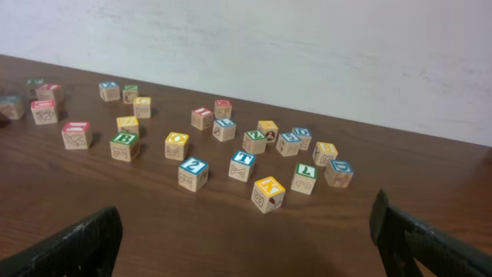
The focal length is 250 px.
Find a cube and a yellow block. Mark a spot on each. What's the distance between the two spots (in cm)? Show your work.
Cube: at (241, 165), depth ≈ 35.0 cm
Yellow block: at (177, 138), depth ≈ 37.7 cm
Difference in the image plane ≈ 10.5 cm
Depth difference = 37.7 - 35.0 = 2.7 cm
Distance = sqrt(difference in the image plane^2 + depth difference^2) = sqrt(10.5^2 + 2.7^2) = 10.8 cm
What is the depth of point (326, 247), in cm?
28.8
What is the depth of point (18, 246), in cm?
23.9
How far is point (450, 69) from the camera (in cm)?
52.0
